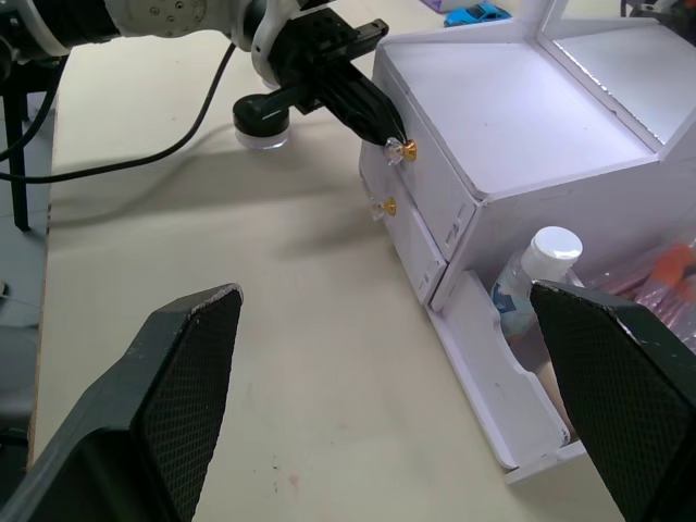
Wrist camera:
**Question:** Depth of the surface at (435, 404) from the viewer, in metres?
**Answer:** 0.269 m.

**Question:** Depth to the surface at (586, 377), please. Answer in metres.
**Answer:** 0.081 m.

**Question:** Which is the far one, the surface at (356, 499) or the surface at (599, 97)?
**Answer:** The surface at (599, 97).

